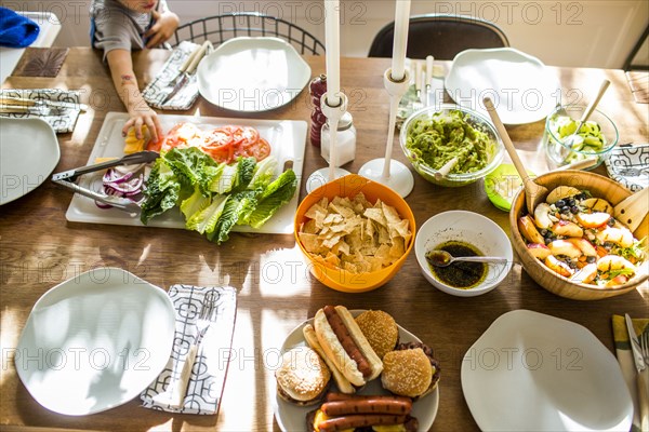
Question: Please compute the straight-line distance between the wooden serving spoon @ <527, 180> and the fork @ <191, 352>.
A: 3.1 ft B: 2.1 ft
Answer: B

Question: Please compute the straight-line distance between the white plate @ <173, 218> and the wooden salad bowl @ <554, 278>.
A: 2.3 ft B: 1.1 ft
Answer: A

Question: Please compute the straight-line distance between the point at <459, 126> and the black and white patterned napkin @ <207, 351>.
A: 2.1 ft B: 3.3 ft C: 5.2 ft D: 1.3 ft
Answer: A

Question: Please compute the straight-line distance between the point at <14, 108> and the point at <124, 288>.
A: 0.9 ft B: 1.9 ft
Answer: B

Question: ok so the white plate @ <173, 218> and the wooden salad bowl @ <554, 278>, which one is further away from the camera in this shot
A: the white plate B: the wooden salad bowl
Answer: A

